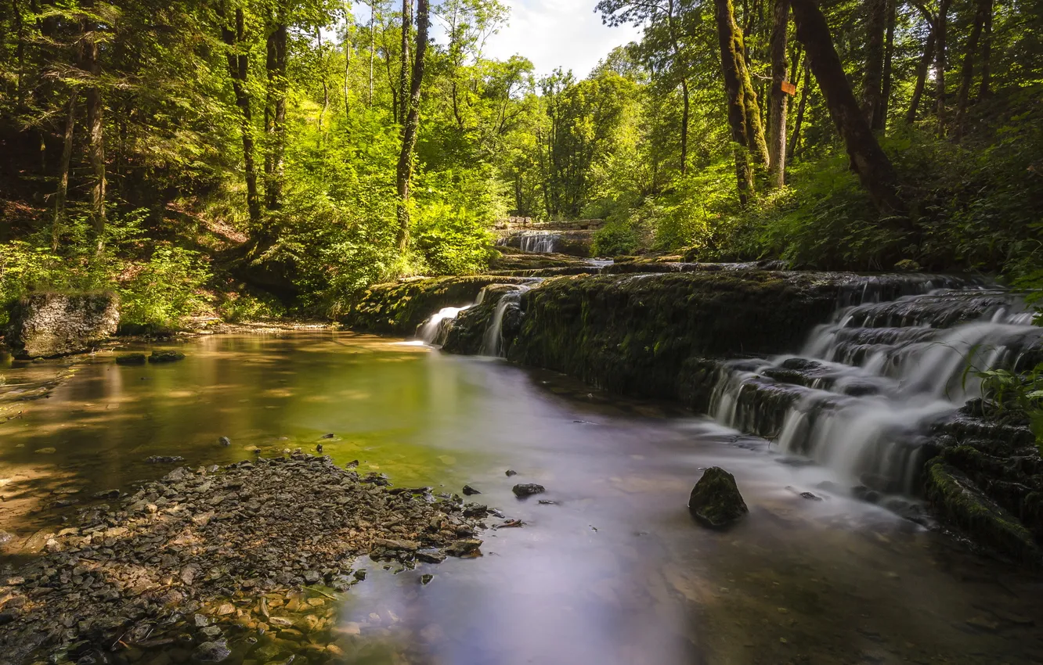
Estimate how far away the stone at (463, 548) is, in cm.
298.6
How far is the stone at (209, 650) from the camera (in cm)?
205.7
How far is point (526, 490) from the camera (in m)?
3.953
